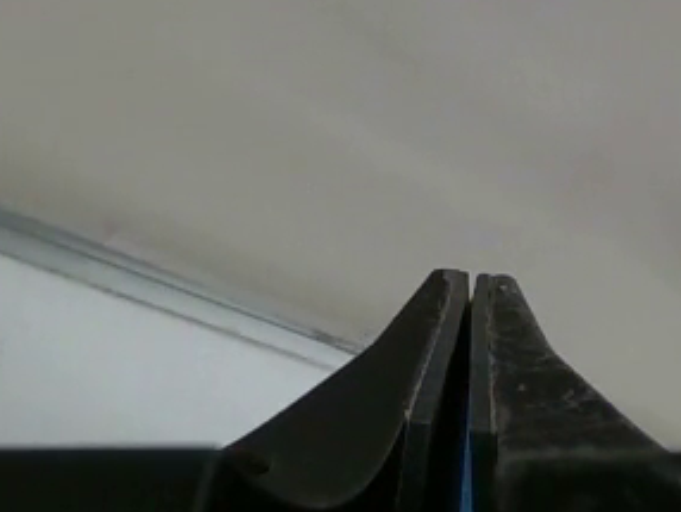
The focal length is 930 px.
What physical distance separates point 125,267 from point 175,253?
38 mm

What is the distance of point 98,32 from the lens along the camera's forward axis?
0.59 meters

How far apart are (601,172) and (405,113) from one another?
0.493 feet

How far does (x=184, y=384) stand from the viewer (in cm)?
72.1

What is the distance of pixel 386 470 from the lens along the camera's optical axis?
2.90 inches

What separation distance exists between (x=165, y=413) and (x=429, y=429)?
63.7 centimetres

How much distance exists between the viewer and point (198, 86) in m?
0.61

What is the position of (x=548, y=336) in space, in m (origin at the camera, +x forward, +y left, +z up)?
(0.811, -0.184, -0.072)

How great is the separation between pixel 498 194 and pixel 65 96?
0.30 metres

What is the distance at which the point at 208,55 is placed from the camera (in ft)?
1.95

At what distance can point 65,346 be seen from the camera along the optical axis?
68.9 centimetres

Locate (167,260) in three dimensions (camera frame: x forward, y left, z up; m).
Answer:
(0.757, 0.130, -0.002)

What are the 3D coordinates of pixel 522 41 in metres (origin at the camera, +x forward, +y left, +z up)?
(0.564, -0.113, 0.133)

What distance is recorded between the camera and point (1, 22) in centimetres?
58.9

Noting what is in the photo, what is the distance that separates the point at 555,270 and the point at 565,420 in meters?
0.67

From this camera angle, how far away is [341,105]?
0.62 m

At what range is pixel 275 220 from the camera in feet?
2.33
